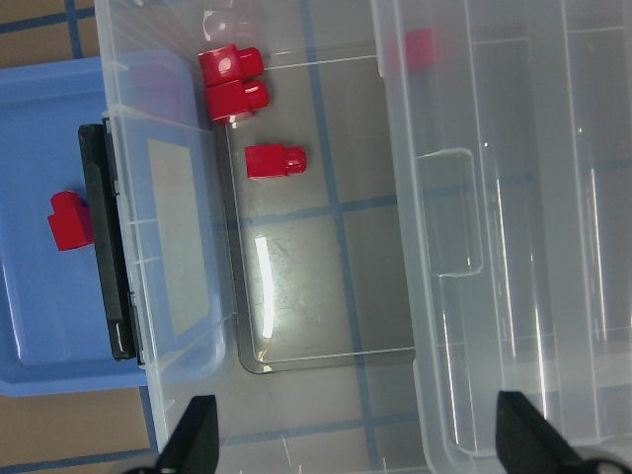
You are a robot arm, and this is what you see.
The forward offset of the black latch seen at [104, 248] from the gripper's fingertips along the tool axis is 17.7 cm.
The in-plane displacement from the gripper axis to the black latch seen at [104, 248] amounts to 17.0 cm to the left and 3.1 cm up.
